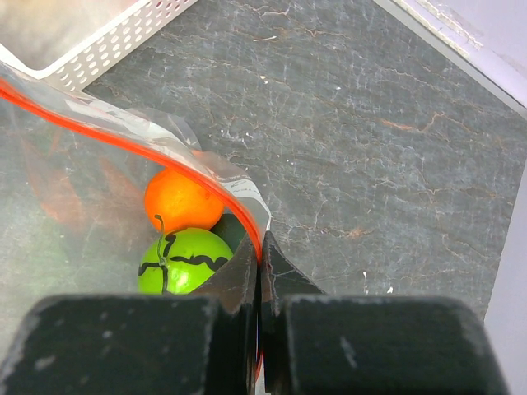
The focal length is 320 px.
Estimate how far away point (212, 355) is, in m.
0.038
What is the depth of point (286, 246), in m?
0.398
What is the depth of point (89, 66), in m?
0.308
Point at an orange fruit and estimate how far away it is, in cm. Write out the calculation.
Position in the image: (184, 203)
Edges: (146, 188), (212, 226)
Span in the image = √((212 − 146)² + (226 − 188)²) = 76 px
Physical span ≈ 6.9 cm
Distance = focal length × physical span / span in the image = 320 × 6.9 / 76 = 29.1 cm
